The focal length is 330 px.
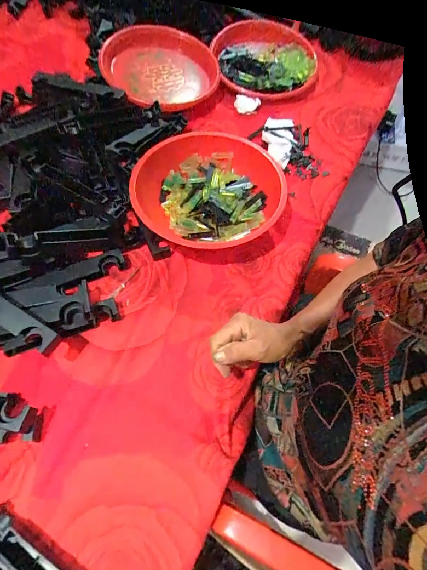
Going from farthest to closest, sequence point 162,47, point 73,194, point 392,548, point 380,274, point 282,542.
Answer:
1. point 162,47
2. point 73,194
3. point 282,542
4. point 380,274
5. point 392,548

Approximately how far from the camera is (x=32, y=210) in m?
0.544

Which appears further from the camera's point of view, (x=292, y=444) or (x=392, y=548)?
(x=292, y=444)

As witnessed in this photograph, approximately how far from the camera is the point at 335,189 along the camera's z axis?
0.641m

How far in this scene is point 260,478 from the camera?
20.29 inches

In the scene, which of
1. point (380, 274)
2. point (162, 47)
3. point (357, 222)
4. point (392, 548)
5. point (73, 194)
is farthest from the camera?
point (357, 222)

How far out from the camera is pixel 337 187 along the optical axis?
25.31 inches

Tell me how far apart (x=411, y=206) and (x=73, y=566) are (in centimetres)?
146.4

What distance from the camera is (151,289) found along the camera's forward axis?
1.708ft

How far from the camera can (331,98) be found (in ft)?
2.504

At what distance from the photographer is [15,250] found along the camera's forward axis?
1.484 feet

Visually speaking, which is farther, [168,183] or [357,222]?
[357,222]

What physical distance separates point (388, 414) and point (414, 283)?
0.108 metres

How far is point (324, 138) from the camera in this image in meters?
0.711

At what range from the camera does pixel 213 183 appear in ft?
1.933

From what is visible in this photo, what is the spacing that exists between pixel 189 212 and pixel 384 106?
1.857 feet

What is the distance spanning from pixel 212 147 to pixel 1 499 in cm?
60.0

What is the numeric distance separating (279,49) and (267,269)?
0.618 metres

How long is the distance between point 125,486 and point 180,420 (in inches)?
3.80

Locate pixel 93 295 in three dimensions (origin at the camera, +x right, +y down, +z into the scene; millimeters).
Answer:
(-186, 16, 505)

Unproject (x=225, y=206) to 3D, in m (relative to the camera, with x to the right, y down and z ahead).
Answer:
(0.021, -0.138, 0.576)

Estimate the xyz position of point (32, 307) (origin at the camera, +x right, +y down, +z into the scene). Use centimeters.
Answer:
(-25.1, 3.1, 45.2)

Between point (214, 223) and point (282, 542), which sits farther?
point (214, 223)
